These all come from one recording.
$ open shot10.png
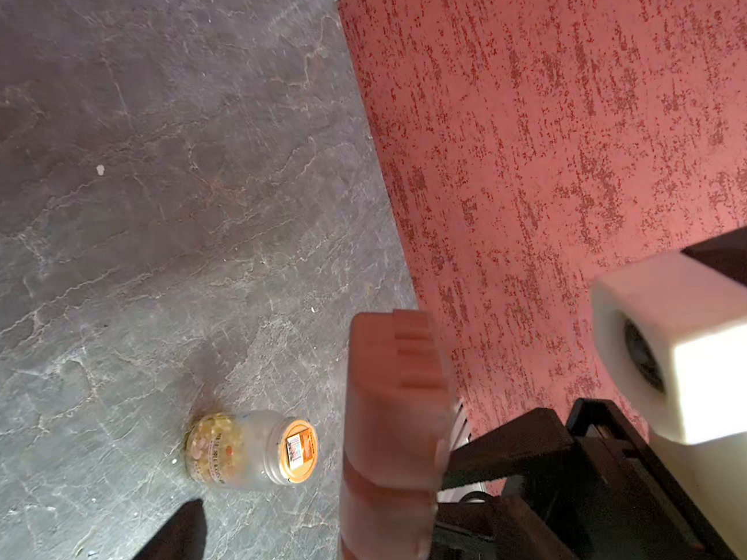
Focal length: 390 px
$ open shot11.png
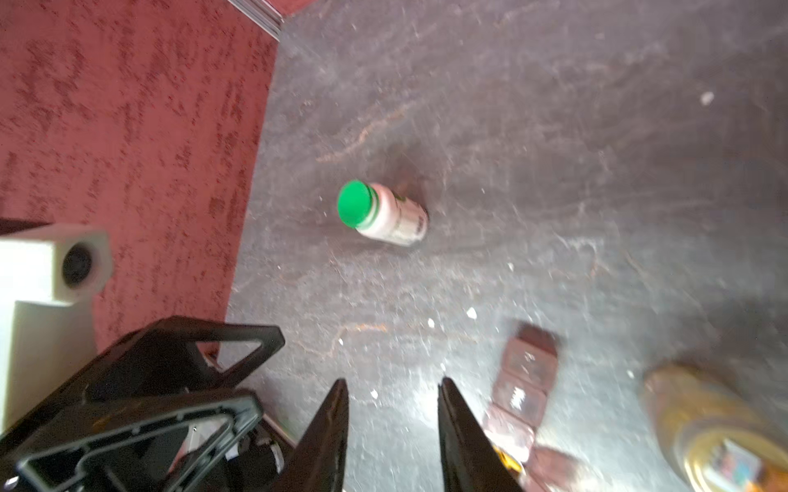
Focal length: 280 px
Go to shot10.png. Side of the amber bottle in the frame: left.
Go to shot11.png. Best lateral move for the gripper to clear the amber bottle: left.
